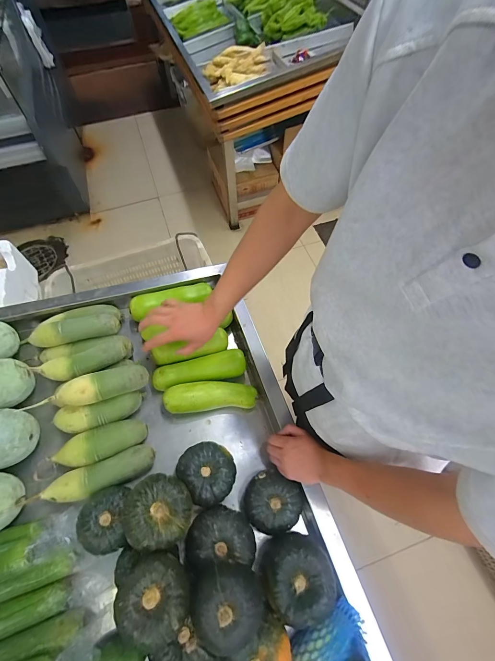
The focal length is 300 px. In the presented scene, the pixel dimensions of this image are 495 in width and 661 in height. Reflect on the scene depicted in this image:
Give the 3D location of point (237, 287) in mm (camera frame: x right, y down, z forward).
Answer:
(-17, -76, 527)

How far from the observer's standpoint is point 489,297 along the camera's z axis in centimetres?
22.0

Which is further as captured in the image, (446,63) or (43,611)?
(43,611)

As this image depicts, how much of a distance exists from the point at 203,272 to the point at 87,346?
0.339m

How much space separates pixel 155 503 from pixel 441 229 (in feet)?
1.804

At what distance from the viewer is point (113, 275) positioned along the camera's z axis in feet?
4.081

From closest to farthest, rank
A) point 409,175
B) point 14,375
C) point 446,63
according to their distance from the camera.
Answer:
point 446,63, point 409,175, point 14,375

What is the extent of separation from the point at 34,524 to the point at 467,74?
797mm

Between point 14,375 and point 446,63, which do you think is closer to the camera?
point 446,63

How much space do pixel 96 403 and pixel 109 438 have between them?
0.076m

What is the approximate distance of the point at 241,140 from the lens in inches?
69.95

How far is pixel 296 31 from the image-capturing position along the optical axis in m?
1.431

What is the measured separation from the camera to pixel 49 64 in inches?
70.30

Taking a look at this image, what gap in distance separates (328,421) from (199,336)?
285 millimetres

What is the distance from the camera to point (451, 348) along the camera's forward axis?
26.4 cm

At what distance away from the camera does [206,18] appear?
66.43 inches

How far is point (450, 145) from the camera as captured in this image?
21.2cm

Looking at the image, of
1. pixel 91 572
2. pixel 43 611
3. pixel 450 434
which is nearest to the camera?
pixel 450 434

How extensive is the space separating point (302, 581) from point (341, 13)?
84.96 inches

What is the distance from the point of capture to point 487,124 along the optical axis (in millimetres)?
191

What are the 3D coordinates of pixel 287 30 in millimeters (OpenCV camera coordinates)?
(191, -1431, 1438)

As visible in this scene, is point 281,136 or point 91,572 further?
point 281,136

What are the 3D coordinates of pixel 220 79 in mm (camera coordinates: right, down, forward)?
(-122, -1143, 1376)
